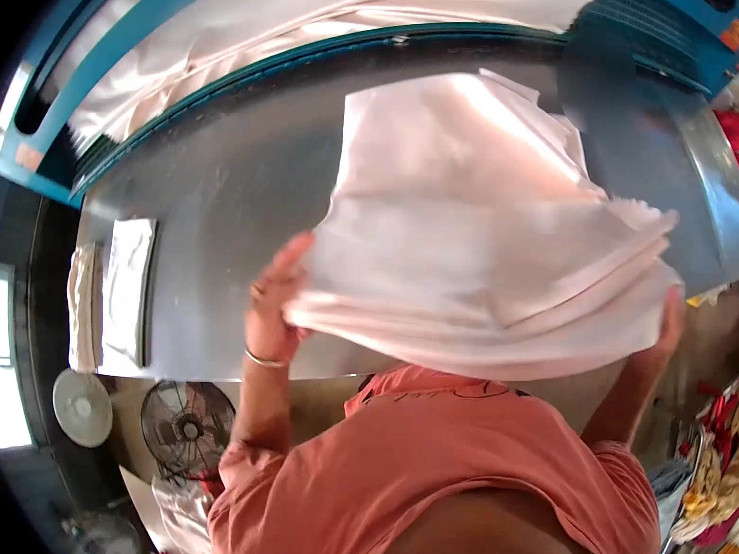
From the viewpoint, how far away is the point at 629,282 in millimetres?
212

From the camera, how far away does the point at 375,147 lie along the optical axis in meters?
0.533

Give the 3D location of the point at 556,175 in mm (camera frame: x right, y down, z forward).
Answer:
(339, -192, 433)

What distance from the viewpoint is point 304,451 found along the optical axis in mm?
215

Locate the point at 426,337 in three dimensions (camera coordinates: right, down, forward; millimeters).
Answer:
(52, 56, 262)

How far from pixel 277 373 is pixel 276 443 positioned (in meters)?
0.099

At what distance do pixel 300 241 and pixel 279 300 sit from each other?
0.061 m

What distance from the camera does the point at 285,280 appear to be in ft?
0.891

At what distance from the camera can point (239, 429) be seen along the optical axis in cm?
30.1

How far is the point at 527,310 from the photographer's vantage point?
25.4 cm

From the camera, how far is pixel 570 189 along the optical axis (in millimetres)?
419

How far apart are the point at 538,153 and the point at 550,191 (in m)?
0.088

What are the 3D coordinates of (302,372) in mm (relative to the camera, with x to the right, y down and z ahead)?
(-294, 401, 1177)

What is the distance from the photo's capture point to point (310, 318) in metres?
0.260

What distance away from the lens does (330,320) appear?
26.1cm
